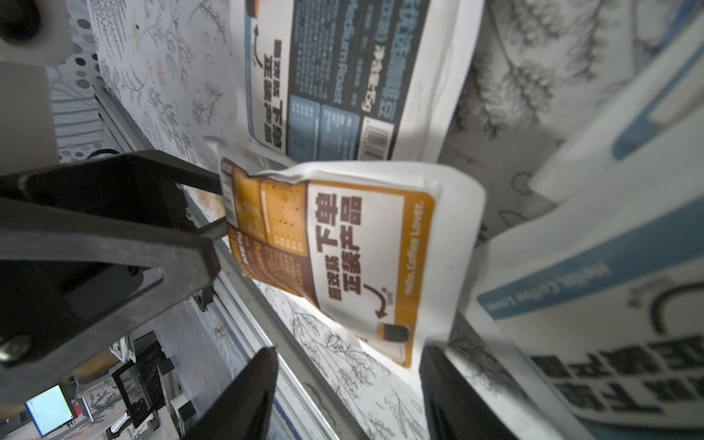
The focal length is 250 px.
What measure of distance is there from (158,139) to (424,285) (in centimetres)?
31.9

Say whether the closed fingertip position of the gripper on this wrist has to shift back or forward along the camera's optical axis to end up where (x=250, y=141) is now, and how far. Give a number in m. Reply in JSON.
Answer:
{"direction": "forward", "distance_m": 0.047}

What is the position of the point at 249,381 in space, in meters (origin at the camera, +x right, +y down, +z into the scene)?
(-0.030, 0.045, 0.074)

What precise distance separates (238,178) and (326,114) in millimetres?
43

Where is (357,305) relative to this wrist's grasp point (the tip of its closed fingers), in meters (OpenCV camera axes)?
(0.003, -0.021, -0.002)

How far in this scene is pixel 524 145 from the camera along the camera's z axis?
70 millimetres

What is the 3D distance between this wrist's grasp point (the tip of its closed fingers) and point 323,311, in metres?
0.020

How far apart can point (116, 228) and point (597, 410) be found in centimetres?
15.8

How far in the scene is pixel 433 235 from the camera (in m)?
0.072

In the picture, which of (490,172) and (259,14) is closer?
(490,172)

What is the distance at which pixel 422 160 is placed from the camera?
7.8 cm

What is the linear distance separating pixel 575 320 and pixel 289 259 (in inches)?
3.55

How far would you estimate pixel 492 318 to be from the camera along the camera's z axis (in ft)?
0.284

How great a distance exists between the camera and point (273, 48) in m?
0.107

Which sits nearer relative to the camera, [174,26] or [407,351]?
[407,351]

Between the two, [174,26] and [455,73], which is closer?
[455,73]

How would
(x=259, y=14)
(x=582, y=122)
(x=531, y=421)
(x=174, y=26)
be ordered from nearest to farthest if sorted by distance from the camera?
1. (x=582, y=122)
2. (x=531, y=421)
3. (x=259, y=14)
4. (x=174, y=26)

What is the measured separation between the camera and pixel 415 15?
6.9 centimetres

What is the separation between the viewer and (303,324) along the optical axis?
171mm

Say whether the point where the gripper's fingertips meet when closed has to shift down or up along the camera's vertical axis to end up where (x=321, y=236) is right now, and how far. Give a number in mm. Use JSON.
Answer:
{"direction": "up", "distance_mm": 45}

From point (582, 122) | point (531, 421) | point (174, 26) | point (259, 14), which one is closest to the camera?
point (582, 122)

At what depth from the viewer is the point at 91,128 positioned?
17.56 inches

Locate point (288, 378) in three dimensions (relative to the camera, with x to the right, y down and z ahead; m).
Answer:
(-0.050, 0.124, 0.206)

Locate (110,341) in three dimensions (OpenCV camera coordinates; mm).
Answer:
(-90, 43, 93)

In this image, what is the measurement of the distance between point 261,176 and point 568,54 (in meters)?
0.096

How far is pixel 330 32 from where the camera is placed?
87 mm

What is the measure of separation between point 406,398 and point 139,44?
353mm
